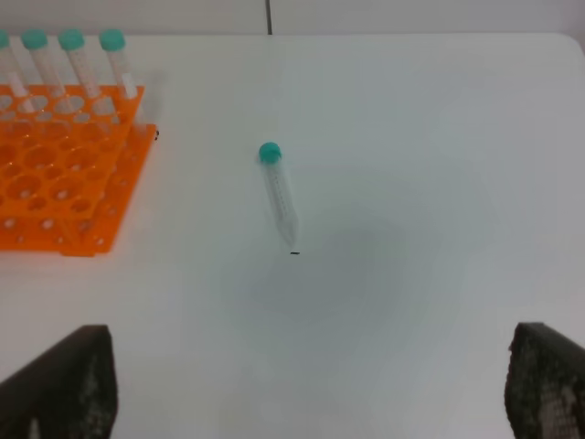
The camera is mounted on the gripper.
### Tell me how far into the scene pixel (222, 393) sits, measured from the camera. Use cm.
39.6 cm

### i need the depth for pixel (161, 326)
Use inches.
17.0 in

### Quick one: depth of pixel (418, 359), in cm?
40.8 cm

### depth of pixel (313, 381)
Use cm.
40.0 cm

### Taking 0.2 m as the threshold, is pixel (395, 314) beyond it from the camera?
yes

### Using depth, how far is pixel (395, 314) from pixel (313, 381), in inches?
3.3 in

